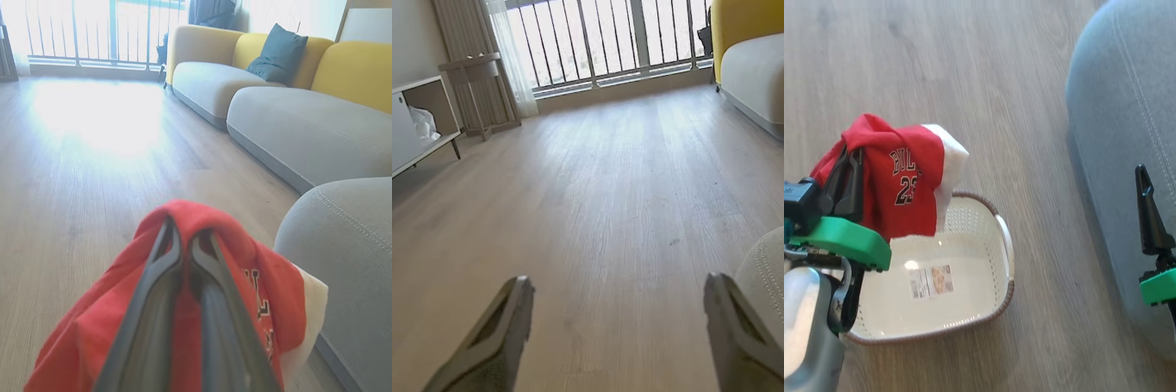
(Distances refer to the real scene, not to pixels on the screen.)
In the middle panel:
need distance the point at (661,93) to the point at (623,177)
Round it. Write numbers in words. one hundred seventy-two centimetres
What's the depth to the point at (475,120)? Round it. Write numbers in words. three hundred twenty-seven centimetres
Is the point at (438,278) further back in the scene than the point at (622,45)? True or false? false
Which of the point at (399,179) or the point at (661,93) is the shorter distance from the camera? the point at (399,179)
